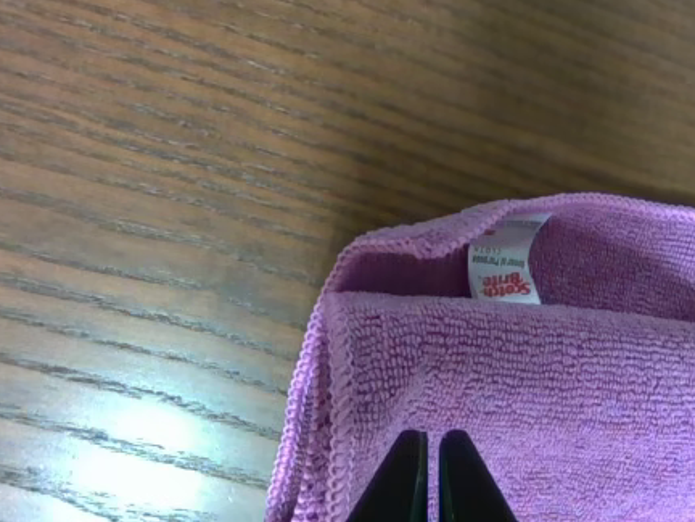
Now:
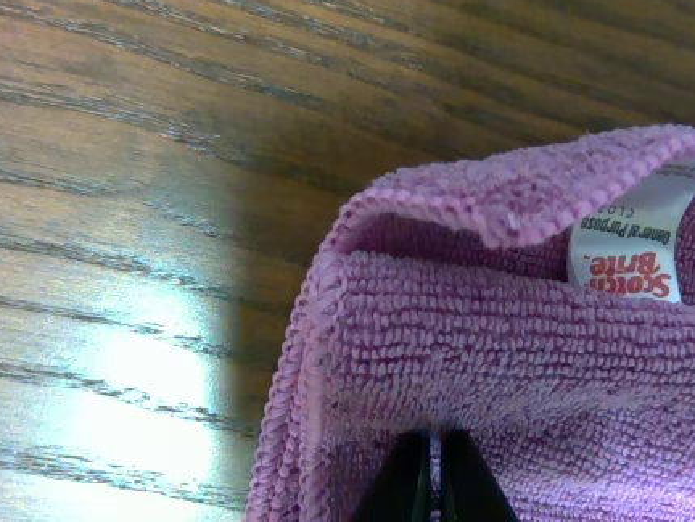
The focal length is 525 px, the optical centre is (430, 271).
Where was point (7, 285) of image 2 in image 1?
[133, 338]
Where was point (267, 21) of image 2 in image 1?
[292, 199]
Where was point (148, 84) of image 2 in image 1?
[226, 230]
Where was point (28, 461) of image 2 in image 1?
[128, 447]
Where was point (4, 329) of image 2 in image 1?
[127, 364]
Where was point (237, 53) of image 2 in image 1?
[274, 215]
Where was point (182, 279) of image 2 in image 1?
[233, 336]
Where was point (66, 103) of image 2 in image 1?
[181, 240]
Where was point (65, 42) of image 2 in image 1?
[185, 209]
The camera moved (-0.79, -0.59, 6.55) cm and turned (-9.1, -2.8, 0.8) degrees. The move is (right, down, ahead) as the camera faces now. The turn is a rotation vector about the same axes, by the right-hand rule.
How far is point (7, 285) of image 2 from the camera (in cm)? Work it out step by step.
Same point in image 1: (133, 338)
Lens distortion: small
Without the rotation = (133, 338) rotated by (9.1, 2.8, -0.8) degrees = (169, 257)
Parallax in x = 169 - 7 = 162 px
Pixels from centre = 169 - 430 = -261 px
Depth = (focal length * move right - pixels from centre * move ahead) / parallax = (525 * (-0.79) - (-261) * 6.55) / 162 = (-414.75 - (-1709.55)) / 162 = 1294.8 / 162 = 8.0 cm
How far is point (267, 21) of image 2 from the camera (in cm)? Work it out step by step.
Same point in image 1: (292, 199)
Lens distortion: small
Without the rotation = (292, 199) rotated by (9.1, 2.8, -0.8) degrees = (313, 115)
Parallax in y = 115 - 21 = 94 px
Pixels from centre = 115 - 271 = -156 px
Depth = (focal length * move down - pixels from centre * move ahead) / parallax = (525 * (-0.59) - (-156) * 6.55) / 94 = (-309.75 - (-1021.8)) / 94 = 712.05 / 94 = 7.6 cm
